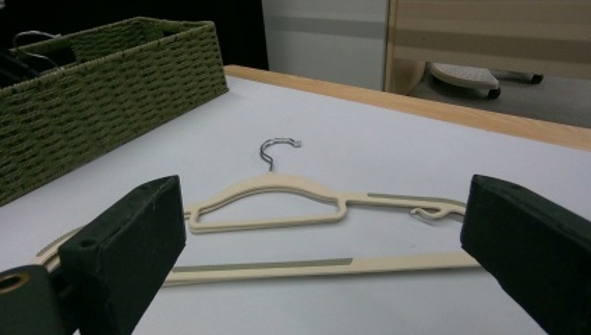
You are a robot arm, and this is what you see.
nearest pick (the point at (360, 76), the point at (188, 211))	The point at (188, 211).
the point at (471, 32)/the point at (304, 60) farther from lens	The point at (304, 60).
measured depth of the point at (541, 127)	1.3 ft.
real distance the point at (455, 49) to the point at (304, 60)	2.6 ft.
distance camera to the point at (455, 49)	4.2 ft.
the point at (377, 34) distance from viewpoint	4.7 ft.
